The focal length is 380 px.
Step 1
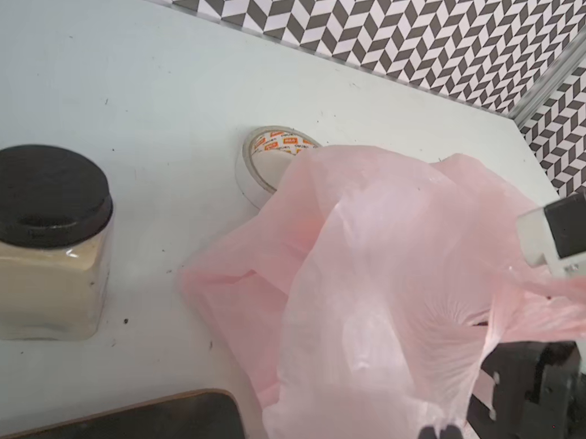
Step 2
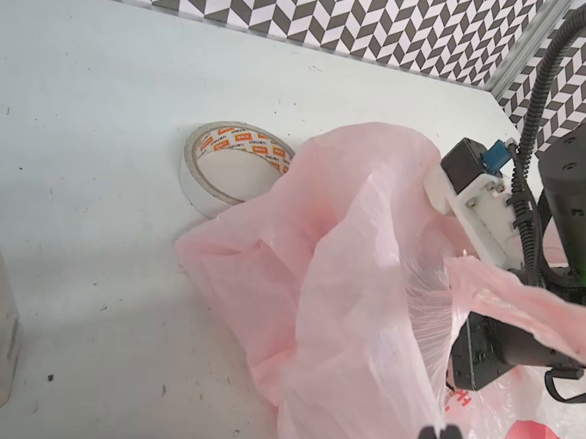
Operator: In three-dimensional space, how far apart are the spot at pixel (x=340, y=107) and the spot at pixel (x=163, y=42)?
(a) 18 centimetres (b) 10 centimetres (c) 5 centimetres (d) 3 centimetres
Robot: (a)
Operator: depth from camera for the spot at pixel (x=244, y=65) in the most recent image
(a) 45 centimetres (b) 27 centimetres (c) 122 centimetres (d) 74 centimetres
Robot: (a)
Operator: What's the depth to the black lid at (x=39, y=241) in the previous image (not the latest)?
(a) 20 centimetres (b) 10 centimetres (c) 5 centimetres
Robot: (a)
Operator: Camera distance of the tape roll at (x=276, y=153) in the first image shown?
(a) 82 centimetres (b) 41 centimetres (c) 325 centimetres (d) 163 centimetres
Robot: (b)
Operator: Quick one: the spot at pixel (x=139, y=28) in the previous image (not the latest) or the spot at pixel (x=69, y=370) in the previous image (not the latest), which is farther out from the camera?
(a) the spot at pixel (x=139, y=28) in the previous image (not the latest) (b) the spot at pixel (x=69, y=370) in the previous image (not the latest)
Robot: (a)
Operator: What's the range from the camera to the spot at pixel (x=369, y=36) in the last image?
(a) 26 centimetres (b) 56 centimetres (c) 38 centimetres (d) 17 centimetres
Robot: (b)
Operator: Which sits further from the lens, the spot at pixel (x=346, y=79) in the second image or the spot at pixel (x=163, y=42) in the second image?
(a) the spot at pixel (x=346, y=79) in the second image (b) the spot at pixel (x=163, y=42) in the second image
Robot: (a)
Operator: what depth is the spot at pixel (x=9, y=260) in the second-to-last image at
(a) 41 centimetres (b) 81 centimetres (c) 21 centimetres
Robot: (c)
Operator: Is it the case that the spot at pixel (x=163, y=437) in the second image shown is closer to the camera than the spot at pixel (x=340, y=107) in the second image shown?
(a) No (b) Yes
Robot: (b)
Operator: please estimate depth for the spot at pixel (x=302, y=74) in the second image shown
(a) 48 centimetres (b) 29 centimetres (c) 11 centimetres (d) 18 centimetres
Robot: (a)
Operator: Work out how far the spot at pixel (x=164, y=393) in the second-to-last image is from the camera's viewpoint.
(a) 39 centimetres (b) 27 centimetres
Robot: (b)
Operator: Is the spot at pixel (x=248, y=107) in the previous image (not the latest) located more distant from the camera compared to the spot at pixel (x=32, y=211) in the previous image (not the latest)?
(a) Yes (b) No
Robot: (a)
